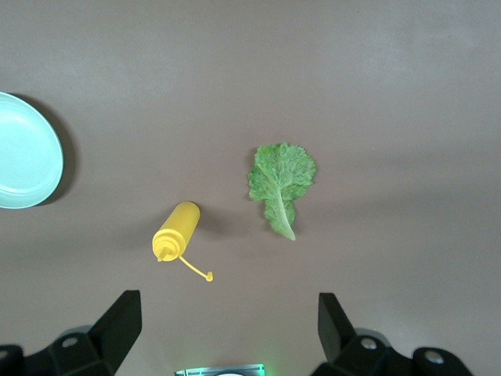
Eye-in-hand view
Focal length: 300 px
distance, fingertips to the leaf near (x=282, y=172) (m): 0.38
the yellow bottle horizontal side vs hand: left
